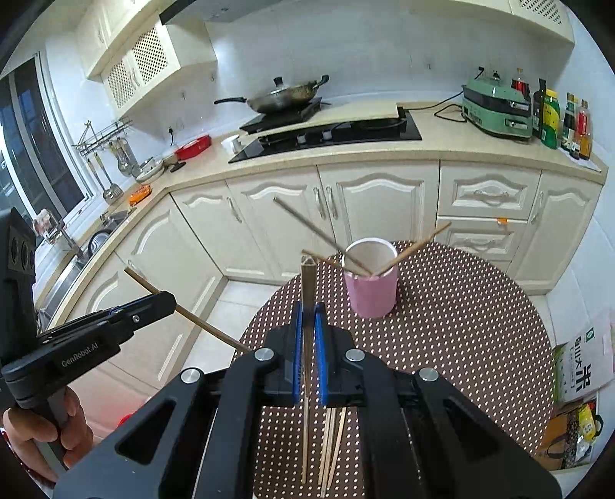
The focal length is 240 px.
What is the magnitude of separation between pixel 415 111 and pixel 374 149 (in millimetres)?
488

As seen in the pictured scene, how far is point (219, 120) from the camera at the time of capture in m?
1.233

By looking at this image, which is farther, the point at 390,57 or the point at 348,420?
the point at 390,57

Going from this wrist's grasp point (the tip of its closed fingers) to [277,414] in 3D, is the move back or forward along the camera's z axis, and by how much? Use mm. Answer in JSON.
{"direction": "forward", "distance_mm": 147}

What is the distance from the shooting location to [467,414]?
0.146 feet

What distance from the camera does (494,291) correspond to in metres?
0.310

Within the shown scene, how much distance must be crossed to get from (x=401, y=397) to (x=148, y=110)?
6.375 feet

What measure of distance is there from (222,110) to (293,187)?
0.859 m

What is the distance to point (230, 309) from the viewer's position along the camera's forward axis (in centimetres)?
130.3

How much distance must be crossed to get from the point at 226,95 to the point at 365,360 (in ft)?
4.791

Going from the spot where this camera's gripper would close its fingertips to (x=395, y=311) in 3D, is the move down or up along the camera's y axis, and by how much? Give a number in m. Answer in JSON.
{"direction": "down", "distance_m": 0.060}

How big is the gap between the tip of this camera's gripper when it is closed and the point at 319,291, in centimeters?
29.6

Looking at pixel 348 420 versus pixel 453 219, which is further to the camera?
pixel 453 219

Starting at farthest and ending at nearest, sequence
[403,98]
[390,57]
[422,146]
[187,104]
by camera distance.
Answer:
[187,104] → [403,98] → [390,57] → [422,146]

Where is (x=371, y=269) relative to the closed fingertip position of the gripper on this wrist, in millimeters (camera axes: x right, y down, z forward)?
(96, -8, 223)

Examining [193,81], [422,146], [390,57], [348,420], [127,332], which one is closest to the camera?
[127,332]

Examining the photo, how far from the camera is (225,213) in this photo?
3.280 feet

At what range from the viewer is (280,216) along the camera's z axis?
0.921 meters

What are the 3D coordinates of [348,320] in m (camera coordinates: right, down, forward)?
(0.066, 0.111, 0.364)

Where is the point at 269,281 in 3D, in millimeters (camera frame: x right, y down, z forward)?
(-214, 176, 1326)

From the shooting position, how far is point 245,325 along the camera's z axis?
1204 millimetres

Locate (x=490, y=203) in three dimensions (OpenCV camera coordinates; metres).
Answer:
(0.594, -0.153, 0.590)

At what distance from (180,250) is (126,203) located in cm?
46.2

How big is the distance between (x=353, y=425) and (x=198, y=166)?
3.843 feet

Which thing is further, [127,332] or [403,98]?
[403,98]

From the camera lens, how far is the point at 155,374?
890mm

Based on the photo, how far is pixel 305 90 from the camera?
2.417 feet
